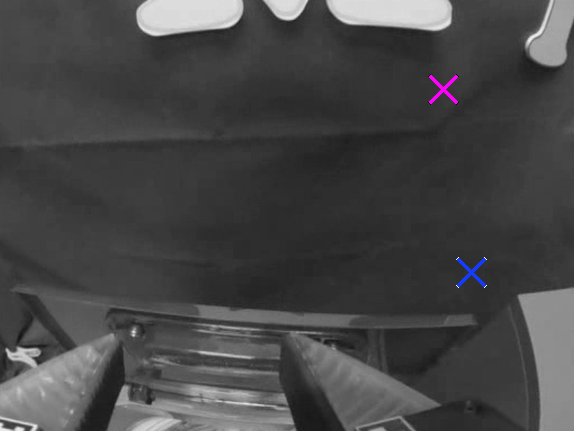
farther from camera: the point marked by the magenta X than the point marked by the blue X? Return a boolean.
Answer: False
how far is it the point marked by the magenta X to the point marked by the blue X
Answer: Straight line: 54.8 centimeters.
